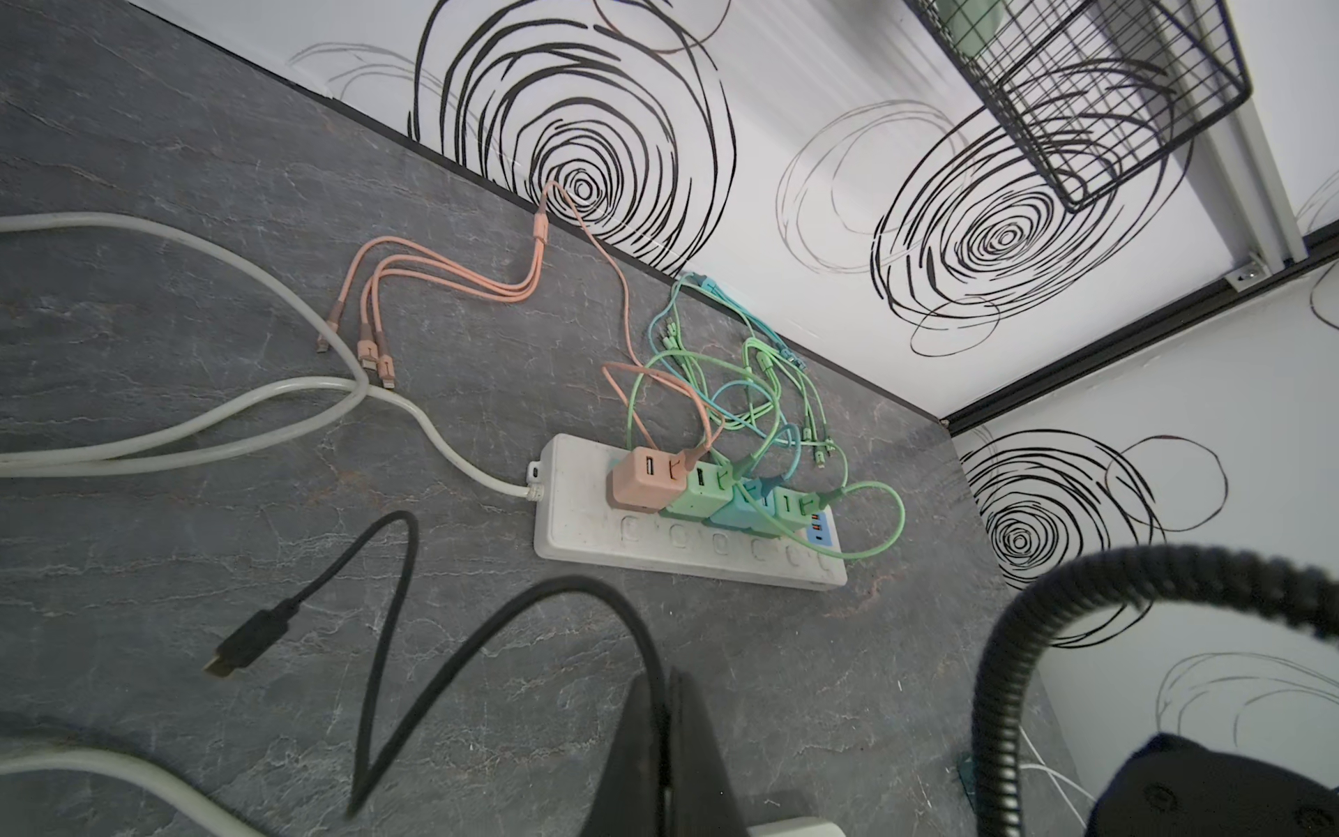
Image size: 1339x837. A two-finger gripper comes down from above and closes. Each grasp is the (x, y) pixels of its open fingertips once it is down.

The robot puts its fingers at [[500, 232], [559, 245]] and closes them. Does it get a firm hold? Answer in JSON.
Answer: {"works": true}

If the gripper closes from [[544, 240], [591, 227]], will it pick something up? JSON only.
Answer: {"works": false, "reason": "finger_hits_object"}

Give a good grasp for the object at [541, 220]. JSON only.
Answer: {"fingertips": [[513, 248], [550, 268]]}

